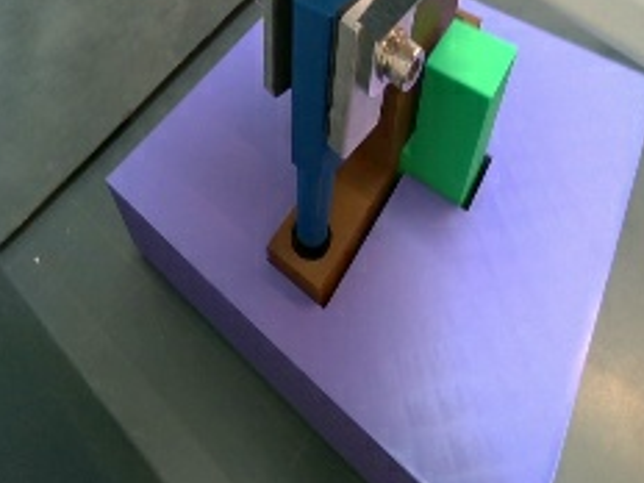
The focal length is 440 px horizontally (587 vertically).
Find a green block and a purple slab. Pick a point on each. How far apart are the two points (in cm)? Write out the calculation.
Green block: at (467, 76), depth ≈ 18.4 cm
Purple slab: at (445, 365), depth ≈ 18.1 cm
Gap across the image ≈ 9.2 cm
Depth gap = 18.4 - 18.1 = 0.3 cm
Distance = √(gap across the image² + depth gap²) = √(9.2² + 0.3²) = 9.2 cm
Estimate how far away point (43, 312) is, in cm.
26.5
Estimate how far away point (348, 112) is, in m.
0.127
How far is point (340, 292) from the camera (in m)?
0.199
